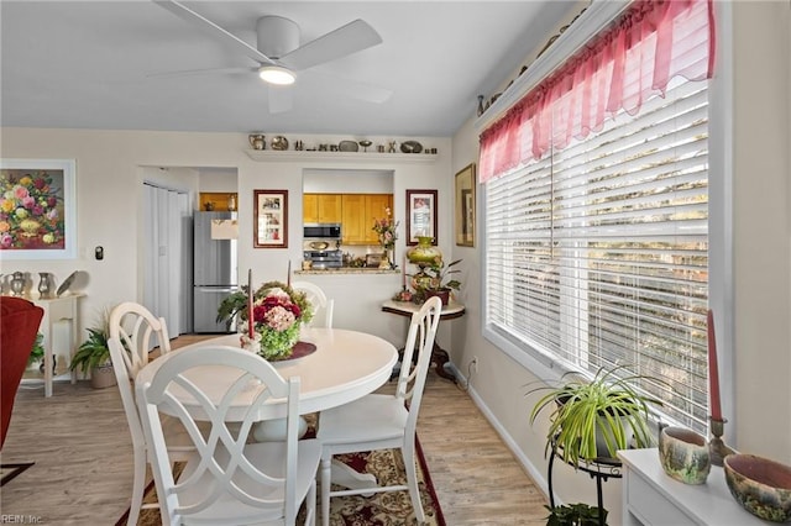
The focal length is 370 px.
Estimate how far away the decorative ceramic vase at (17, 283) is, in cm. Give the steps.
Endpoints: (19, 271), (16, 295)
Physical span ≈ 22.6 cm
Span in pixels = √((19 - 16)² + (295 - 271)²) = 24 px
Distance = focal length × physical span / span in pixels = 370 × 22.6 / 24 = 348.4 cm
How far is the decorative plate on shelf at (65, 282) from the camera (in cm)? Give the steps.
Endpoints: (77, 271), (56, 296)
Physical span ≈ 30.3 cm
Span in pixels = √((77 - 56)² + (296 - 271)²) = 33 px
Distance = focal length × physical span / span in pixels = 370 × 30.3 / 33 = 339.7 cm
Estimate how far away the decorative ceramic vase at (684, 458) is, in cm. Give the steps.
Endpoints: (684, 427), (685, 483)
Physical span ≈ 11.8 cm
Span in pixels = √((685 - 684)² + (483 - 427)²) = 56 px
Distance = focal length × physical span / span in pixels = 370 × 11.8 / 56 = 78.0 cm
